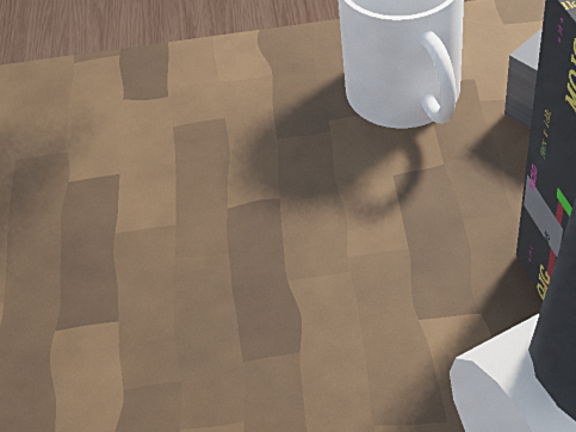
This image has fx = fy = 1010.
Taking depth into account, what's the distance between the mug at column 406, row 44 and the point at column 132, row 165, in inches? A rough figure will do. Leave out the unit.
8
Which is farther out, the point at column 360, row 94 or the point at column 417, row 377?
point at column 360, row 94
Is the mug at column 406, row 44 nearer the camera than the point at column 496, row 431, or is it the reverse?
point at column 496, row 431
Estimate the distance from the camera to the point at column 132, row 165. [inches] A rough figure will do. Leave out the unit.
28
Determine whether the point at column 404, row 90 is positioned at a distance of less than 40 inches from the camera.
Yes.
The point at column 161, row 241 — depth, in inches? A rough figure will do. Leave out the unit.
26
how far away is the point at column 239, row 144 from the camera in this shot
[inches] A rough figure will do. Leave out the unit.
28
